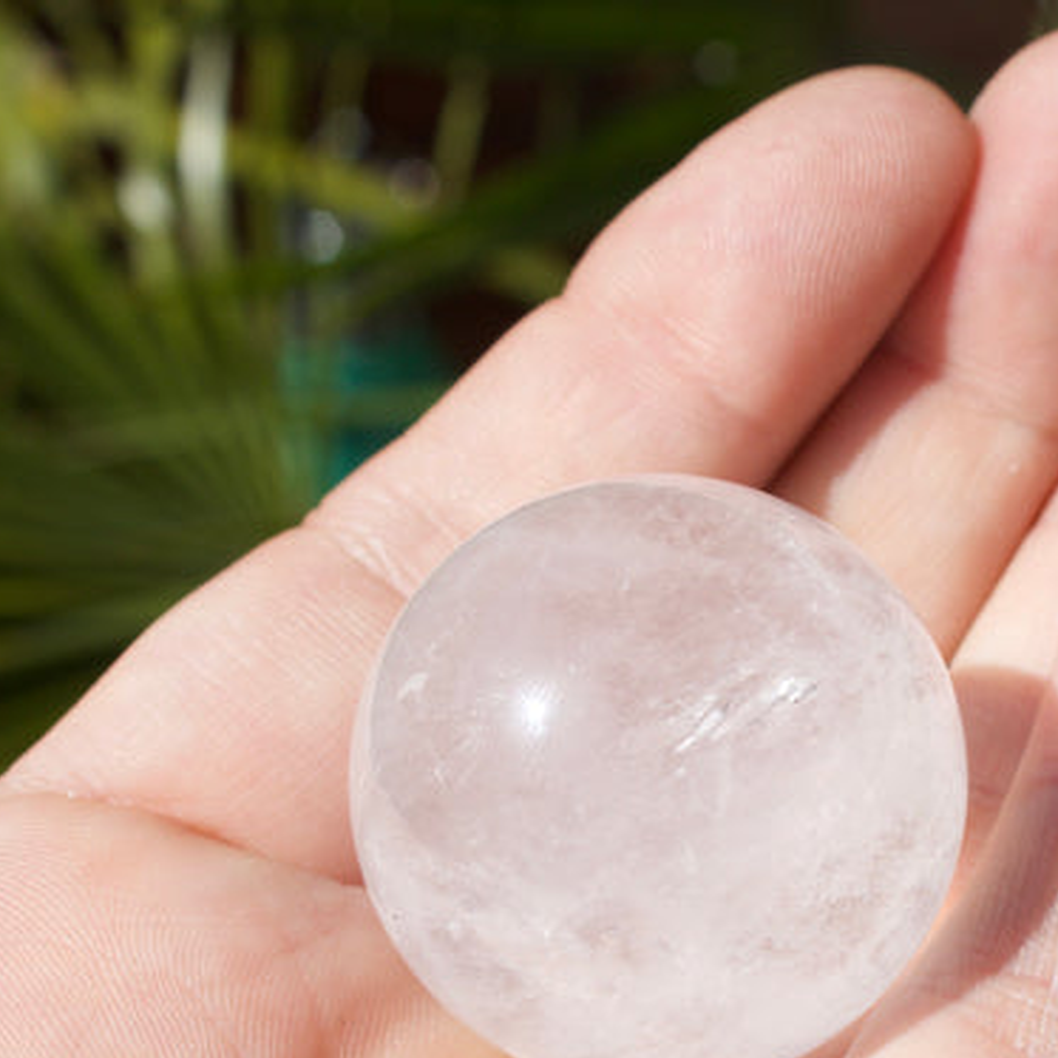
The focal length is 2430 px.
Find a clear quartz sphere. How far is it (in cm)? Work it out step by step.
Pixel: (659, 784)
Opposite edges: (466, 1022), (846, 546)
Span in pixels = √((846 − 466)² + (1022 − 546)²) = 609 px
True span ≈ 4.0 cm
Distance from the camera = focal length × true span / span in pixels = 2430 × 4.0 / 609 = 16.0 cm
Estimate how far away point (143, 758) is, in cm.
18.1
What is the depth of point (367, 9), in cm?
21.7
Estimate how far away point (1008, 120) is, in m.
0.189
